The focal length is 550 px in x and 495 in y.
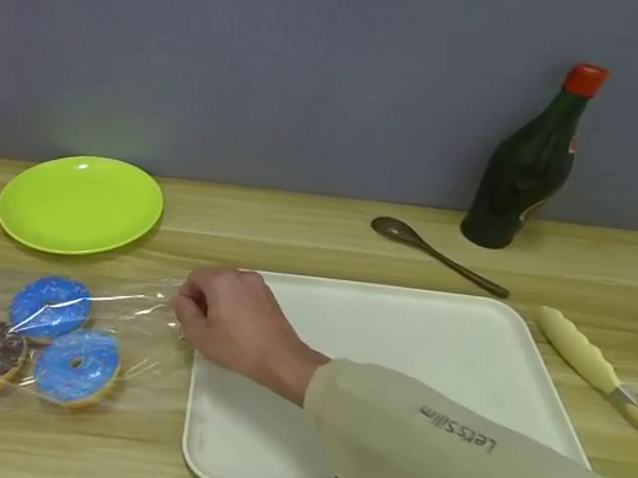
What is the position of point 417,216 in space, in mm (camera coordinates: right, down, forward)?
(114, -30, 694)

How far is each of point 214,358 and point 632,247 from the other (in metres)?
0.538

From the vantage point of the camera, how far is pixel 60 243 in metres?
0.521

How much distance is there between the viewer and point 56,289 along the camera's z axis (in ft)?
1.502

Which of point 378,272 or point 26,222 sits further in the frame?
point 378,272

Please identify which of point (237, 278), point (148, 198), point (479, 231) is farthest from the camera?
point (479, 231)

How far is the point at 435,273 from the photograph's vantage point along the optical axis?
2.045ft

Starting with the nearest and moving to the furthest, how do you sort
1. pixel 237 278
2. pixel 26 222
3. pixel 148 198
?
pixel 237 278
pixel 26 222
pixel 148 198

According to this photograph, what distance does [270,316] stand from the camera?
1.359 ft

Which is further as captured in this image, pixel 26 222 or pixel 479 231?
pixel 479 231

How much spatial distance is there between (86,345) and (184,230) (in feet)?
0.654

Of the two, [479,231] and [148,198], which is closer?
[148,198]

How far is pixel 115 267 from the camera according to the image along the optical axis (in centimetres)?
52.6

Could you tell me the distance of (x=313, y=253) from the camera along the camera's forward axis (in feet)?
1.998

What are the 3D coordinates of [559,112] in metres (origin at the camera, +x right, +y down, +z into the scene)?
(0.221, -0.133, 0.563)

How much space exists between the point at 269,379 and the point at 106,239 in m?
0.261

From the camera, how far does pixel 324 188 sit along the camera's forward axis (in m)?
0.672

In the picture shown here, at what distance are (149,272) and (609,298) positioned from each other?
47.1 centimetres

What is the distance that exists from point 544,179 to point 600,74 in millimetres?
120

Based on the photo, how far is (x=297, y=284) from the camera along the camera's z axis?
0.573 m

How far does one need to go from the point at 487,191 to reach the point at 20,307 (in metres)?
0.495

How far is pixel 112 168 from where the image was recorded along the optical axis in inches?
22.17

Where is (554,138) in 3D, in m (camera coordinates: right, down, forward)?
(0.223, -0.109, 0.580)
